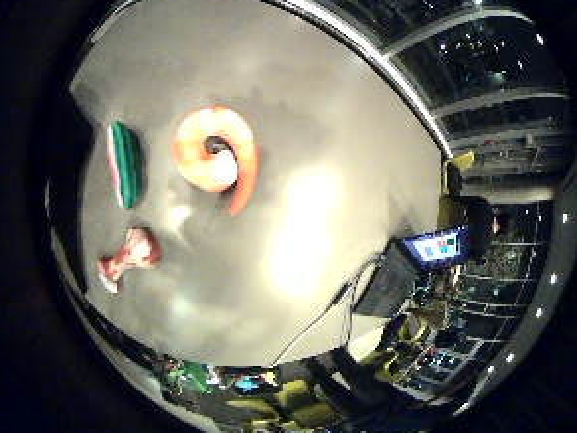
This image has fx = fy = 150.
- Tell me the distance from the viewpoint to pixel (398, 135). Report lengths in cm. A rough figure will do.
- around 36 centimetres
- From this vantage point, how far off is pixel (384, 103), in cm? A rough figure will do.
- around 32 centimetres
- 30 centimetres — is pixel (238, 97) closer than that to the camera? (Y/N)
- Y
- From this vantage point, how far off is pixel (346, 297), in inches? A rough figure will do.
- around 14 inches
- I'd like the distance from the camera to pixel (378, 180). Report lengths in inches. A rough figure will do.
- around 14 inches
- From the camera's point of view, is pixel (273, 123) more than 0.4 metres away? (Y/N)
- N
